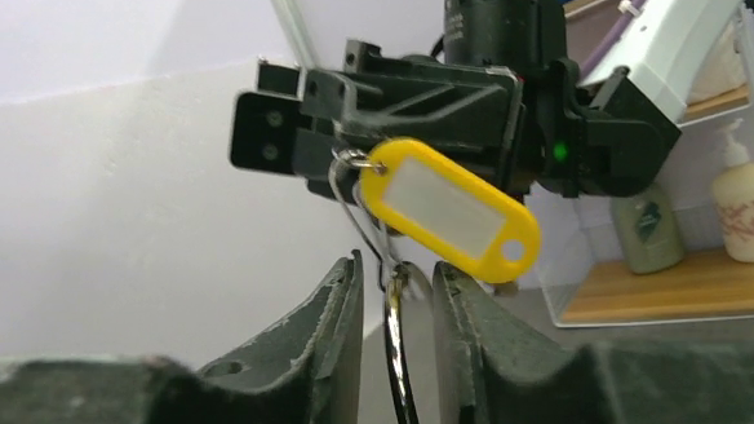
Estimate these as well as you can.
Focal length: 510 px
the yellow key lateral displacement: 0.7 cm to the right
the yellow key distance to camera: 14.0 cm
